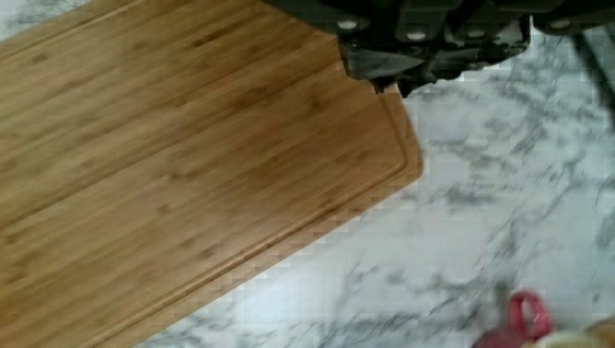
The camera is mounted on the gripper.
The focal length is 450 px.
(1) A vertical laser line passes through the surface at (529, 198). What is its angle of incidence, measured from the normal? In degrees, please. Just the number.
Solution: 0
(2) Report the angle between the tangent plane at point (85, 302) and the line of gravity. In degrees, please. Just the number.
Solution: 89
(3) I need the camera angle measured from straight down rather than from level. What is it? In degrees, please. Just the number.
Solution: 11
